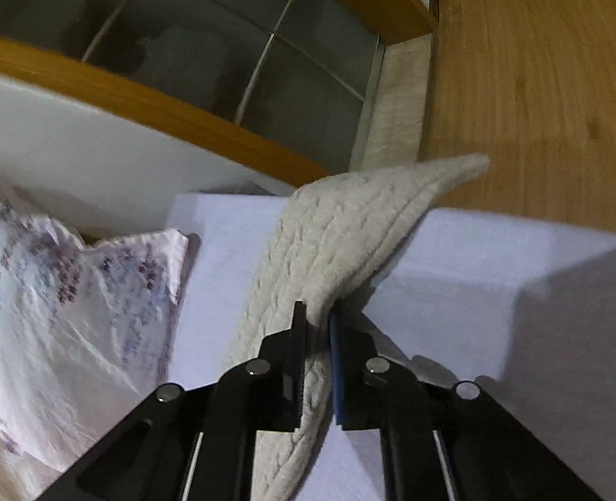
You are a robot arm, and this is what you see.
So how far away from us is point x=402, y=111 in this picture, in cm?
Point x=402, y=111 sits about 88.0 cm away.
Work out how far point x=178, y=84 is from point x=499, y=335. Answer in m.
Looks like 0.667 m.
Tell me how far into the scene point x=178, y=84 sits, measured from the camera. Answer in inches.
Roughly 19.9 in.
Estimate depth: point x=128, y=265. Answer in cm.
The depth is 25.3 cm.
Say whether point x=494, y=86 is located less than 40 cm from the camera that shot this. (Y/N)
N
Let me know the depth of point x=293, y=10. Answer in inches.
Maybe 25.6 in.
